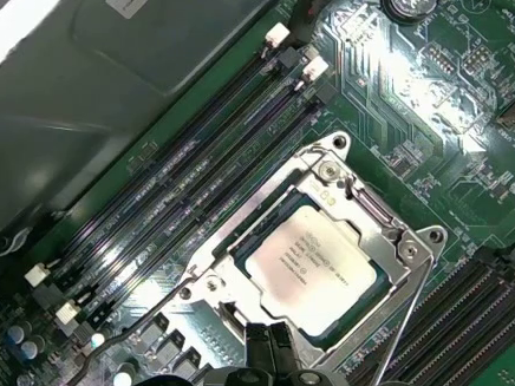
please estimate depth for the green board @ (x=441, y=76)
I need it in cm.
approx. 19.9 cm
please estimate depth for the cover @ (x=263, y=215)
I need it in cm.
approx. 19.5 cm
please estimate depth for the cpu @ (x=311, y=255)
I need it in cm.
approx. 19.2 cm
